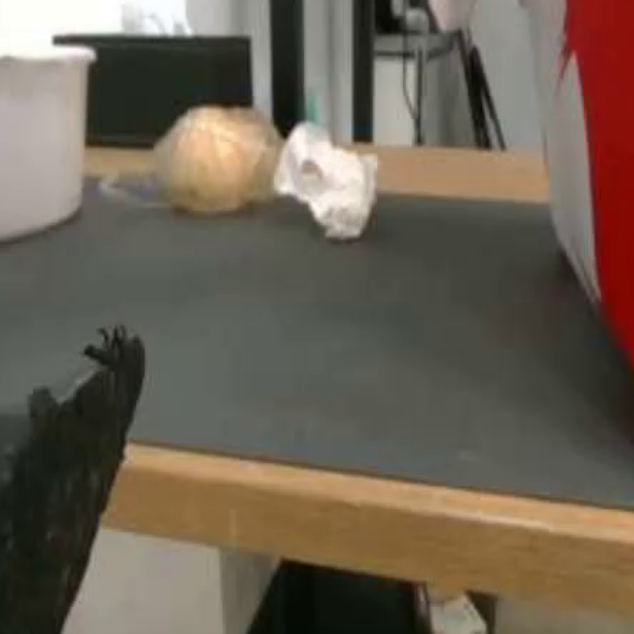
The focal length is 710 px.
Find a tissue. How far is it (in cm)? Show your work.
Location: (329, 178)
Opposite edges: (280, 157), (372, 210)
Apparent span = √((372 - 280)² + (210 - 157)²) = 106 px
Actual span ≈ 7.5 cm
Depth = focal length × actual span / apparent span = 710 × 7.5 / 106 = 50.2 cm
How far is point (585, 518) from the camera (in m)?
0.229
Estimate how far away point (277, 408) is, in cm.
28.9
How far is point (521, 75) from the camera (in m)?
2.879
